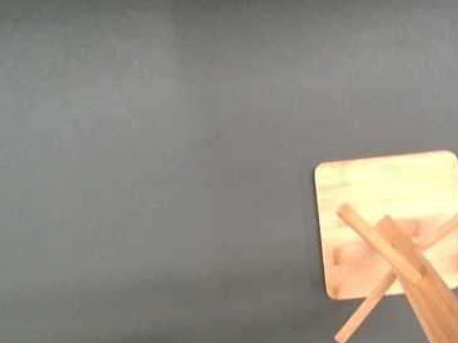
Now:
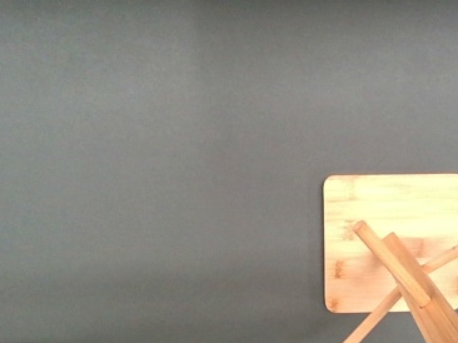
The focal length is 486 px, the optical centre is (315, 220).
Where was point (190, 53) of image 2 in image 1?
[171, 53]
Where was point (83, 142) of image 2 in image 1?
[73, 151]
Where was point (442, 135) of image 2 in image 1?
[429, 114]
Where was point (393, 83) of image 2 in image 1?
[375, 65]
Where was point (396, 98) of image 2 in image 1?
[379, 80]
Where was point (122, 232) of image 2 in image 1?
[119, 237]
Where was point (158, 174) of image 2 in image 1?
[150, 177]
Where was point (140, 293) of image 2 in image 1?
[143, 296]
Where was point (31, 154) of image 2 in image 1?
[24, 167]
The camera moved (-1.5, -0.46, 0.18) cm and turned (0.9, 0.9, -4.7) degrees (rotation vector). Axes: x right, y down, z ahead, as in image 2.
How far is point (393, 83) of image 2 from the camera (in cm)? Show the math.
Match in image 1: (375, 65)
Lens distortion: small
Corrected for the turn = (375, 65) rotated by (-0.9, -0.9, 4.7) degrees = (379, 79)
Disparity in x = 379 − 393 = -14 px
Pixels from centre = 379 − 315 = 64 px
Depth = (focal length × move right − pixels from centre × move ahead) ÷ disparity = (486 × (-1.5) − 64 × 0.18) ÷ (-14) = (-729 − 11.52) ÷ (-14) = -740.52 ÷ (-14) = 52.9 cm
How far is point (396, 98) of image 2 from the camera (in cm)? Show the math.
Match in image 1: (379, 80)
Lens distortion: small
Corrected for the turn = (379, 80) rotated by (-0.9, -0.9, 4.7) degrees = (382, 94)
Disparity in x = 382 − 396 = -14 px
Pixels from centre = 382 − 315 = 67 px
Depth = (focal length × move right − pixels from centre × move ahead) ÷ disparity = (486 × (-1.5) − 67 × 0.18) ÷ (-14) = (-729 − 12.06) ÷ (-14) = -741.06 ÷ (-14) = 52.9 cm
